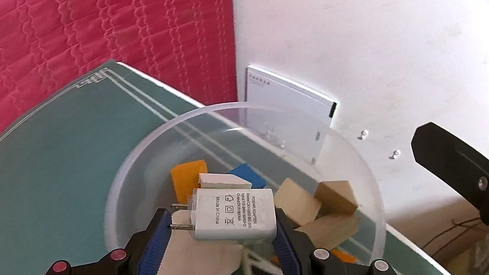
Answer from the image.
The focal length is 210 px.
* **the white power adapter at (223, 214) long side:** 4 cm
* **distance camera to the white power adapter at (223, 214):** 11 cm
